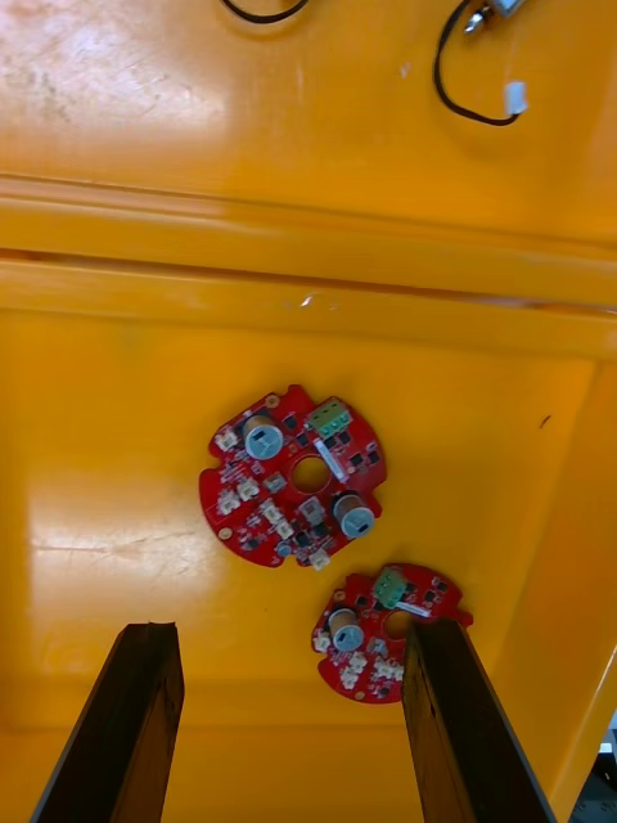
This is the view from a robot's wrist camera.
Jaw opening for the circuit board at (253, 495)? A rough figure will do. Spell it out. Four inches.
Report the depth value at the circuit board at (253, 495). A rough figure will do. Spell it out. Nine inches.
